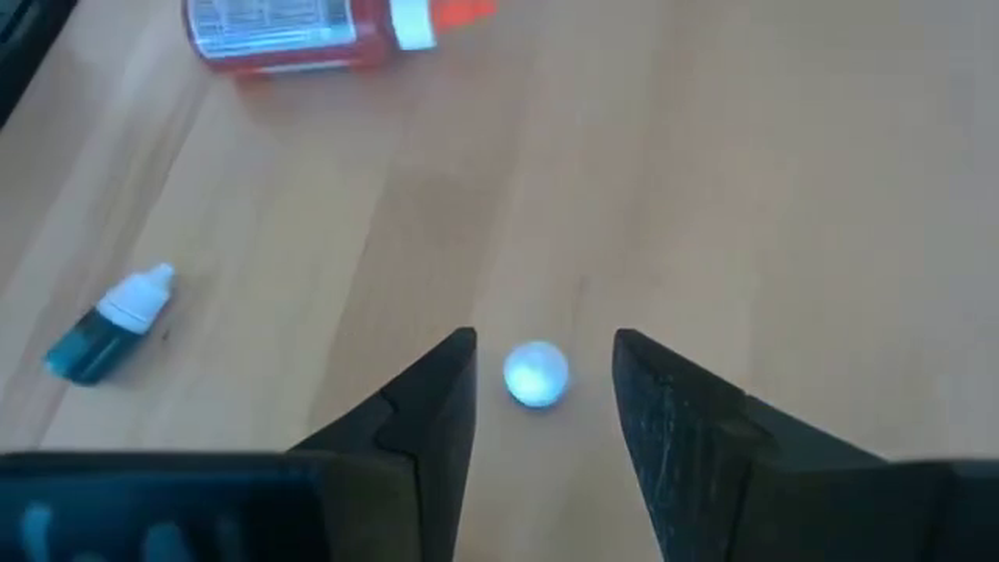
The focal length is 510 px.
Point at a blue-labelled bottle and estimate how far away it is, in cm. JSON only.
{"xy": [85, 356], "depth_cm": 17.2}
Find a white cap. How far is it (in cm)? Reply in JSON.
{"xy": [133, 303], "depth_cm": 18.0}
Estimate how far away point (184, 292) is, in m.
0.195
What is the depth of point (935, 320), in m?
0.165
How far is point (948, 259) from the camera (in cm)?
17.1
